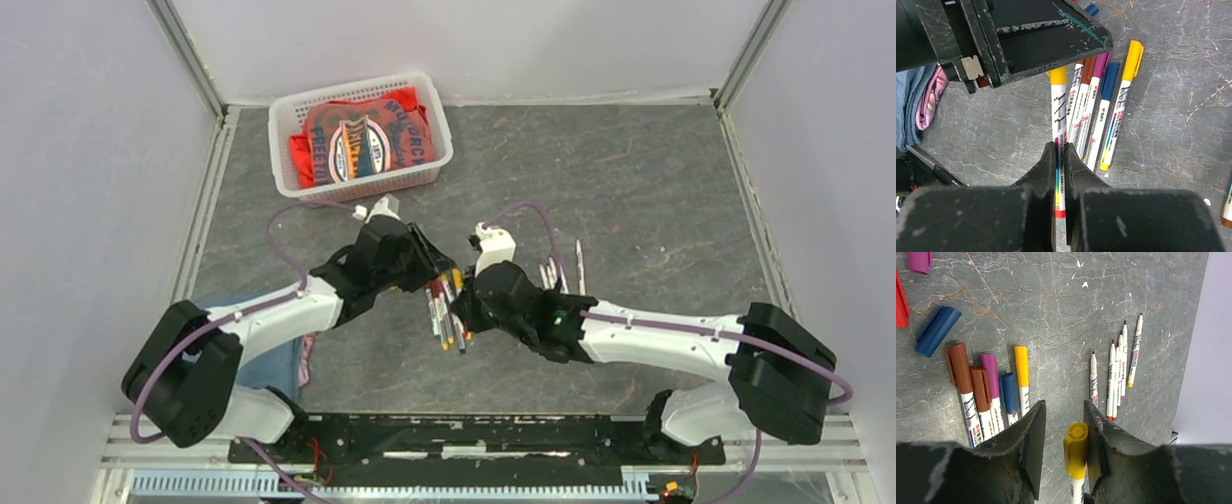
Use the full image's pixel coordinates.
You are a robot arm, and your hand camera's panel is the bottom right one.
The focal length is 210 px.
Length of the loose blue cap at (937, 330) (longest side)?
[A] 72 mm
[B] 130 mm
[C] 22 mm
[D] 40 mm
[D] 40 mm

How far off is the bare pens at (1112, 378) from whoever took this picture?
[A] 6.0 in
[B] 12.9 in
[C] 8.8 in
[B] 12.9 in

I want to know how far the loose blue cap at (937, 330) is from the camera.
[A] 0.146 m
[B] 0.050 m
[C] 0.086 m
[A] 0.146 m

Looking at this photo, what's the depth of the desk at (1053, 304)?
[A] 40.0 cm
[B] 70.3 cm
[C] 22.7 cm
[C] 22.7 cm

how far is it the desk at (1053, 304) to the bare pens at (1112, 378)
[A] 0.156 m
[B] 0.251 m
[A] 0.156 m

